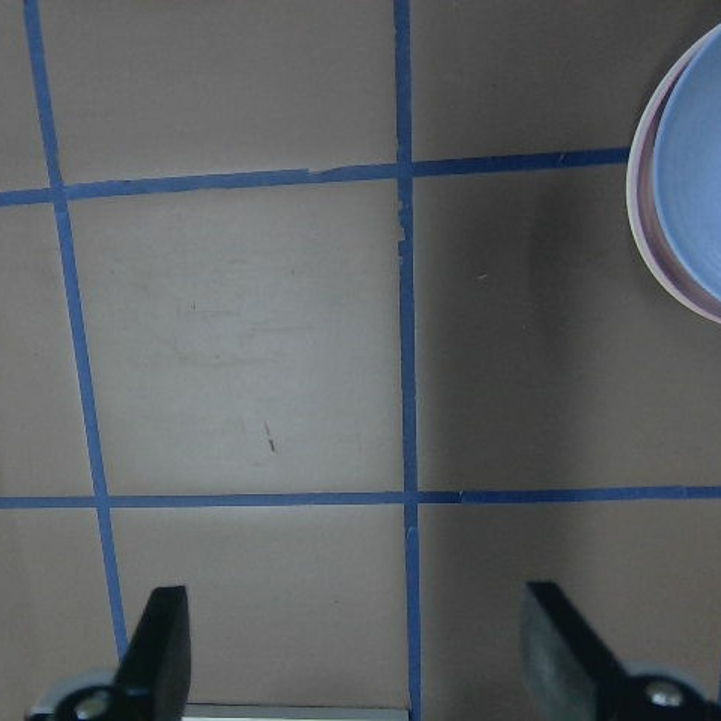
Should the TCP slide left or right to align with the blue plate located at 712,171?

right

I want to know how far the blue plate located at 712,171 is from the camera. (Unit: centimeters)

43.6

wrist view, fingers at the blue plate located at 712,171, up or down?

up

